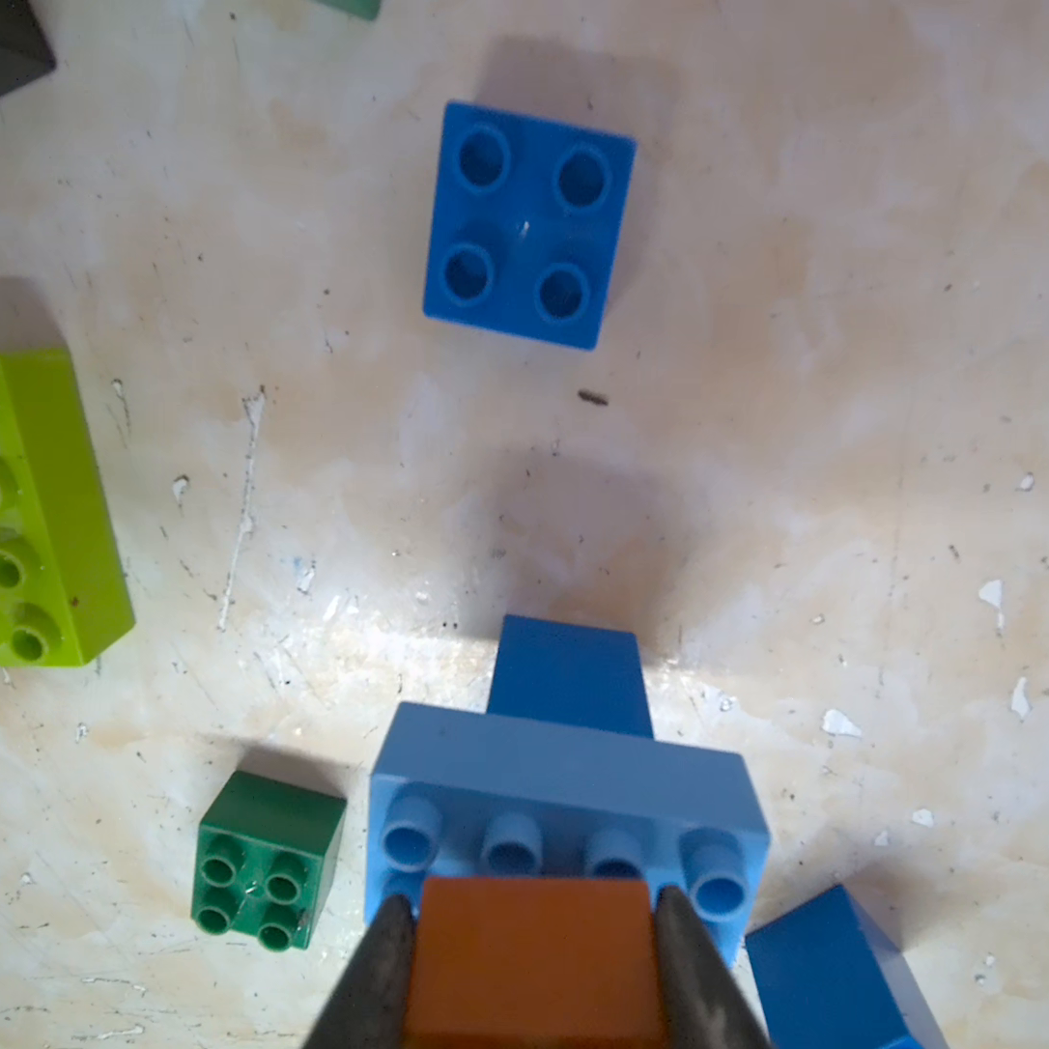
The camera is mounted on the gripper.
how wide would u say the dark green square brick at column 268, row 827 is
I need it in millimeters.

34

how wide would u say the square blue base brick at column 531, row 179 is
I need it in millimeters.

32

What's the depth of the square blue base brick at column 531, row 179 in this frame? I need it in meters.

0.107

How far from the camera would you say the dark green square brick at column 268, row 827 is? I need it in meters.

0.163

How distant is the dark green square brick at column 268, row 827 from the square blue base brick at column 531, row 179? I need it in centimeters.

14.9

